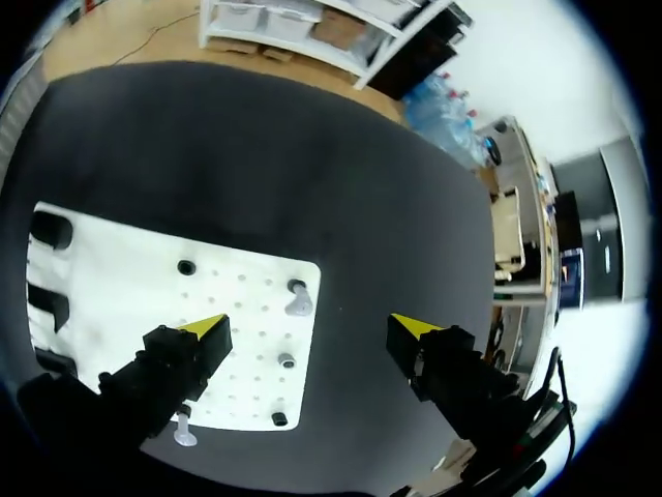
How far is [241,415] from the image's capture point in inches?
5.08

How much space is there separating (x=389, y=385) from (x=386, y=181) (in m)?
0.220

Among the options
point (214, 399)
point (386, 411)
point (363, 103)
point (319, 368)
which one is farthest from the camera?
point (363, 103)

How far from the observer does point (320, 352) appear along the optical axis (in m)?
0.165

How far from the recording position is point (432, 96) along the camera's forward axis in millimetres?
1096

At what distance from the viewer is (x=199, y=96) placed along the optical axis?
148 mm

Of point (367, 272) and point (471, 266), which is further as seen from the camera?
point (471, 266)

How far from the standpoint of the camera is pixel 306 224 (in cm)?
17.4

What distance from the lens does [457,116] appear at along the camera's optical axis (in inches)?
41.69

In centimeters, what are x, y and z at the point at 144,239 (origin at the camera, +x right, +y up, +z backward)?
(-12.3, 0.1, -12.0)

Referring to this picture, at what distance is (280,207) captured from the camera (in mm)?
167

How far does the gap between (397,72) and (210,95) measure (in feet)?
5.049

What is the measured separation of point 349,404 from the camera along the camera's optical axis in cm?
17.0

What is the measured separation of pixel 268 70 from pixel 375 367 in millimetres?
1458

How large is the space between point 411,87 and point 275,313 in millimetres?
1734

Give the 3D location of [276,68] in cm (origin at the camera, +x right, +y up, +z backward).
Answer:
(-25.2, 106.7, -102.5)

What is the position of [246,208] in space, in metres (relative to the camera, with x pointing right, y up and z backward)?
(-0.053, 0.025, -0.156)

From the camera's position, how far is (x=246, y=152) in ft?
0.529

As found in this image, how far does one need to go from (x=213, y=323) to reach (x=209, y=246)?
0.229 feet

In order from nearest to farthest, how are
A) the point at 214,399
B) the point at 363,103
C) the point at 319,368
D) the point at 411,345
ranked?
the point at 411,345 → the point at 214,399 → the point at 319,368 → the point at 363,103

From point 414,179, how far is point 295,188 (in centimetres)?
14.8

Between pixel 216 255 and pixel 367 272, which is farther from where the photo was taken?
pixel 367 272

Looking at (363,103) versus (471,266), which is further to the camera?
(363,103)
